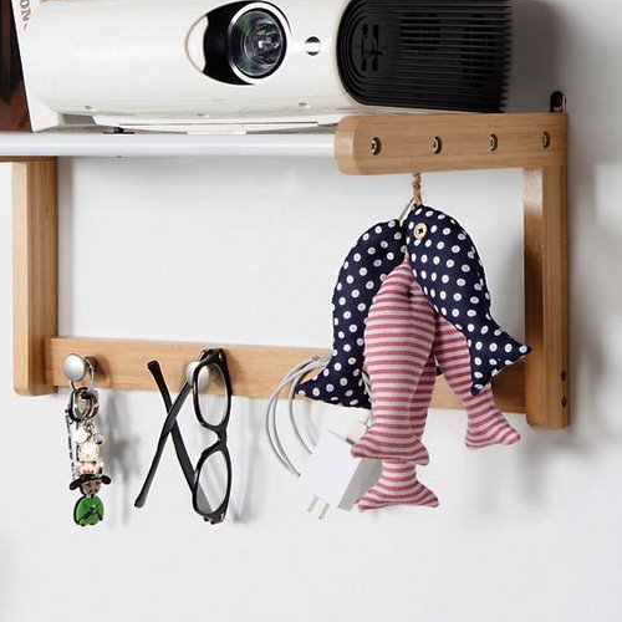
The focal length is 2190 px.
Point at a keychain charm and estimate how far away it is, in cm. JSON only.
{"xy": [85, 442], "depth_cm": 189.3}
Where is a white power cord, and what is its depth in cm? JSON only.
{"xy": [321, 452], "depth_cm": 176.9}
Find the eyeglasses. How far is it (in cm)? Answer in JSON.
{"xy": [210, 419], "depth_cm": 188.9}
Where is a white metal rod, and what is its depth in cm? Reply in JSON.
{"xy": [81, 143], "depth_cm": 165.9}
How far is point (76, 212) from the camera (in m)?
1.952
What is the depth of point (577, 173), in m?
1.740
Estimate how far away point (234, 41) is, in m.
1.625
